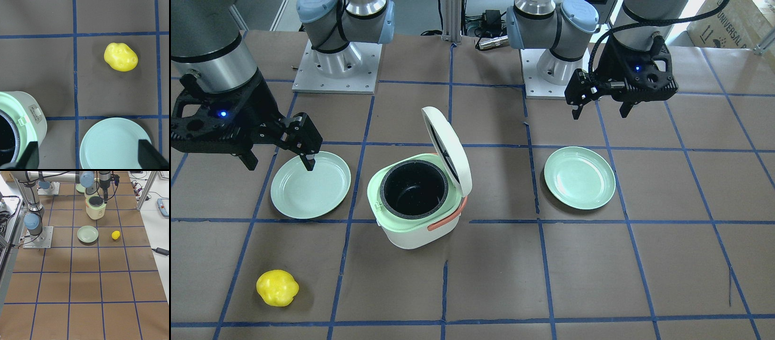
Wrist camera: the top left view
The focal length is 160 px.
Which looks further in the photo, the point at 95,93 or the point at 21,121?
the point at 95,93

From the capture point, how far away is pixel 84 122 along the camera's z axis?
47.7 cm

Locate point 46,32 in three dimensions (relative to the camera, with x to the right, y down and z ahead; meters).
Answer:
(-0.114, -0.154, 0.473)

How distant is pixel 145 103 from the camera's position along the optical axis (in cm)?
48.4

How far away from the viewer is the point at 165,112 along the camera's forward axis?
48.5 centimetres

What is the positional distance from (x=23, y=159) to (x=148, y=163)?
0.095m

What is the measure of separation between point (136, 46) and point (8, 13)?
0.390 metres

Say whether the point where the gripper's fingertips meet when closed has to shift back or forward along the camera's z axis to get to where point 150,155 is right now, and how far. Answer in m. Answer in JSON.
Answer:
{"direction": "back", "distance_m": 0.035}

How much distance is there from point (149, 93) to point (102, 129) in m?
0.173

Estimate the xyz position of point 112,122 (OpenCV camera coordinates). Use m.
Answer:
(0.079, 0.108, 0.463)

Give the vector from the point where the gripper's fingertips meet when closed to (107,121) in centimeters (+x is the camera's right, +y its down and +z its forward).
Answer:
(6.1, 4.5, 30.0)

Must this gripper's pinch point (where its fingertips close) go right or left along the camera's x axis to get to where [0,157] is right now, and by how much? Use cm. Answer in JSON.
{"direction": "left", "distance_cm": 20.4}

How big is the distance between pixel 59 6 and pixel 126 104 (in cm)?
34.9

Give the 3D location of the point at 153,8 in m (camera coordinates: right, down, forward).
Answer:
(0.202, -0.223, 0.485)

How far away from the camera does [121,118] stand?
0.458 metres

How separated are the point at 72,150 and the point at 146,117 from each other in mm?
237

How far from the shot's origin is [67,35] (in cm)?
47.6

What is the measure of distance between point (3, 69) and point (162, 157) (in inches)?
18.36

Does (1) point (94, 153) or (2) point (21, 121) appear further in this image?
(1) point (94, 153)

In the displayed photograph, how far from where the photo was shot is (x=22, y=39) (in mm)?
471

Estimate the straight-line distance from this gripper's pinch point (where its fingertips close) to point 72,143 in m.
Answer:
0.338

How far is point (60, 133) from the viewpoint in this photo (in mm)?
474

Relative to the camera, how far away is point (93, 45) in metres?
0.479

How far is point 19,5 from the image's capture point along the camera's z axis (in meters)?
0.471
